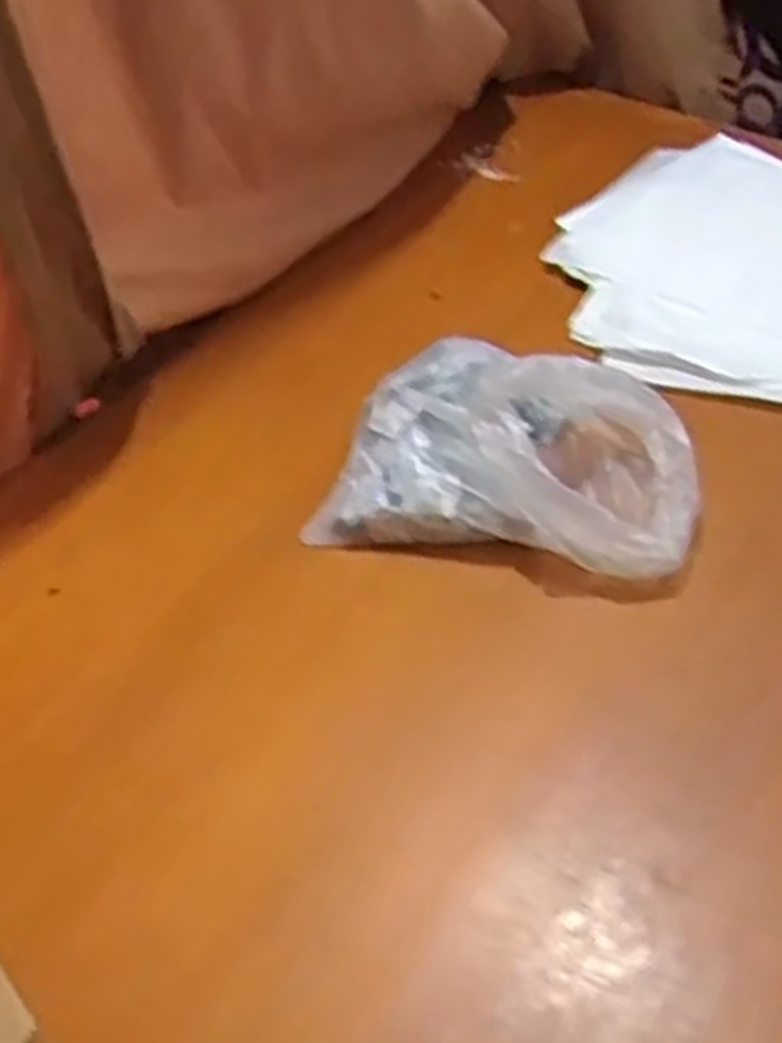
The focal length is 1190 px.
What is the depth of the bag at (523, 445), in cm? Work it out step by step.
Edges: (351, 440), (700, 477)
Physical span ≈ 25.8 cm
Apparent span = √((700 − 351)² + (477 − 440)²) = 351 px
Depth = focal length × physical span / apparent span = 1190 × 25.8 / 351 = 87.5 cm
